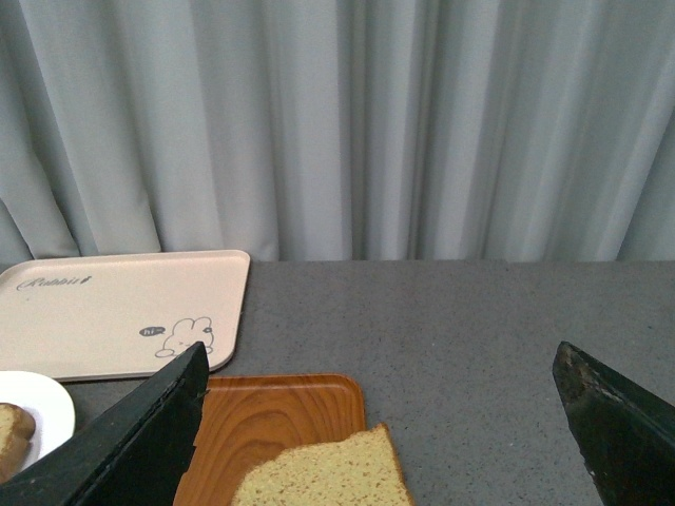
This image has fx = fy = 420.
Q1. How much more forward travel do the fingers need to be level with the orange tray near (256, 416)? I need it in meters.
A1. 0.210

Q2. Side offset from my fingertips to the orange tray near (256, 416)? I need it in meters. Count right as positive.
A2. -0.091

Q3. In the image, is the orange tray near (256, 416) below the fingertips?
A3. yes

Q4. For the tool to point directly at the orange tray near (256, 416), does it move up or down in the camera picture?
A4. down

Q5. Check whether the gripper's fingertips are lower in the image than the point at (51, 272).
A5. yes

